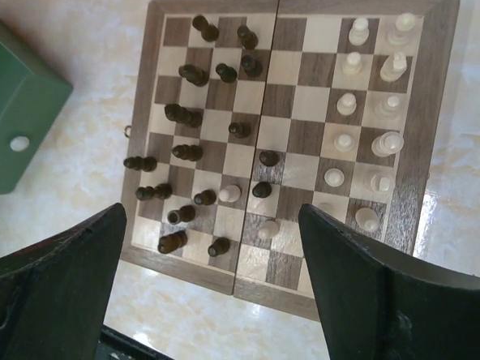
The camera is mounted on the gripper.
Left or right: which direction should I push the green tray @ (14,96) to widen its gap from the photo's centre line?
left

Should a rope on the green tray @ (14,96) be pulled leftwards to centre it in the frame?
no

